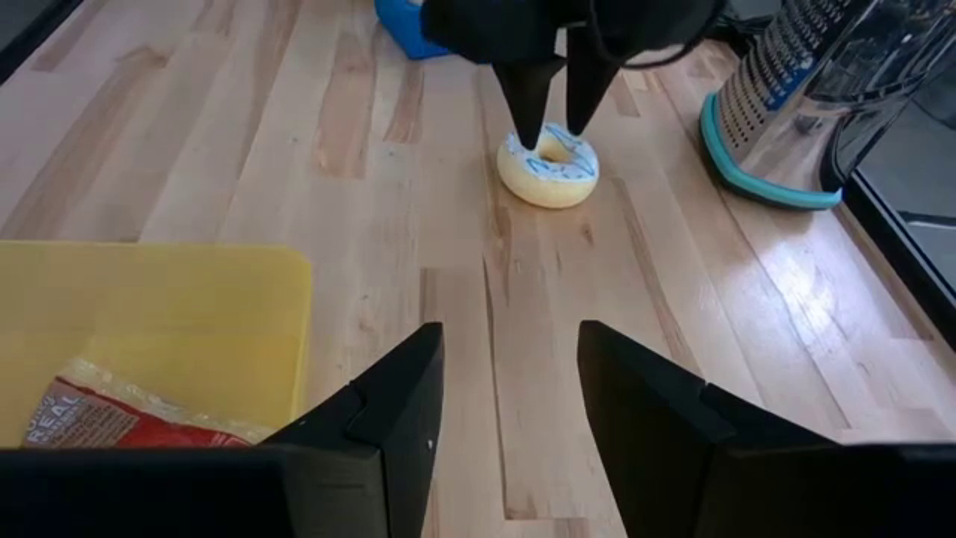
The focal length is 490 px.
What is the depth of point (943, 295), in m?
0.378
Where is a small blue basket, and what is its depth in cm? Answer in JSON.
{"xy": [410, 38], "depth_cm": 47.2}
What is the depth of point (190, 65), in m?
0.419
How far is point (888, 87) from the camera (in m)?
0.349
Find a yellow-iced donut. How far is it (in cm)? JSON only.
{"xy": [548, 174], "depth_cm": 36.4}
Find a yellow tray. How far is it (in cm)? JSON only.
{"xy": [184, 314], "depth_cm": 26.0}
